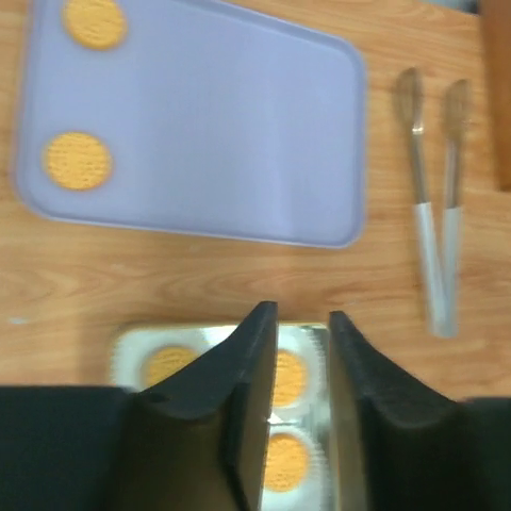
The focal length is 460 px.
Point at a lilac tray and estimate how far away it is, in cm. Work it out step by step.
Location: (220, 101)
Endpoints: (21, 99), (364, 133)
Span in pixels = sqrt((364 - 21)**2 + (133 - 99)**2) = 345 px
Physical span ~ 31.3 cm
Distance from the camera = focal length * physical span / span in pixels = 460 * 31.3 / 345 = 41.7 cm
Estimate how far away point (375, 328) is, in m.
0.47
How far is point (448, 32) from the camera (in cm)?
55.6
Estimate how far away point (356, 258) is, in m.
0.47
